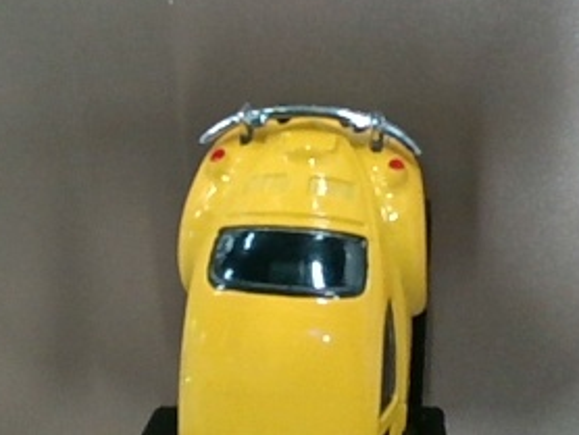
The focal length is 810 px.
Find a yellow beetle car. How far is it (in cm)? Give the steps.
Pixel: (305, 219)
Opposite edges: (180, 371), (411, 371)
Apparent span = 411 - 180 = 231 px
True span ≈ 3.8 cm
Distance from the camera = focal length * true span / apparent span = 810 * 3.8 / 231 = 13.3 cm
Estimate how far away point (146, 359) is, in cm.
17.4
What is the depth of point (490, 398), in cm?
16.4
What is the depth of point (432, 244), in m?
0.161
